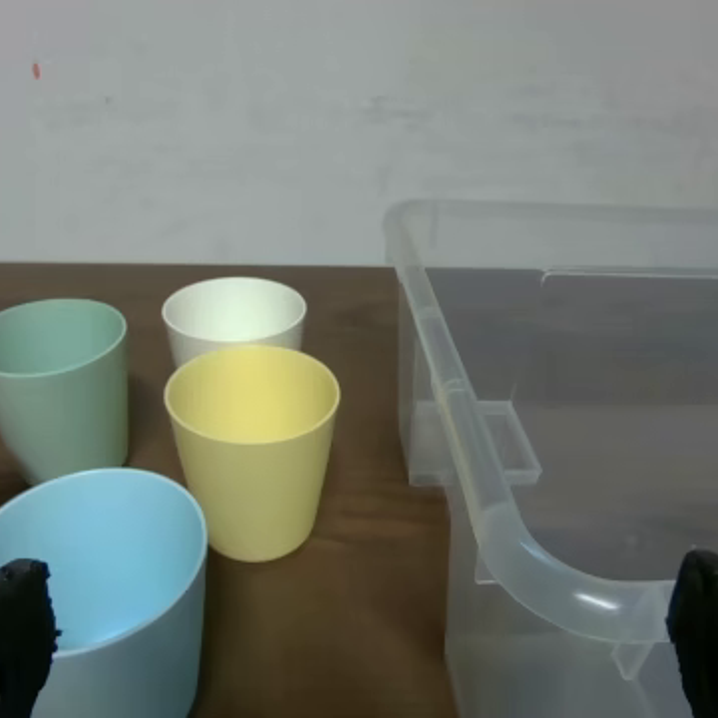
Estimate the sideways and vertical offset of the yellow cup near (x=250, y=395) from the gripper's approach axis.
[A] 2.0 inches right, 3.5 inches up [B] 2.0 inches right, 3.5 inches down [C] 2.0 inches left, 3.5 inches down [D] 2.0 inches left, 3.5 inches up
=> C
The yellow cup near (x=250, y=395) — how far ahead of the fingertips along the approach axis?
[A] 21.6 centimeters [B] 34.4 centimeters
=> A
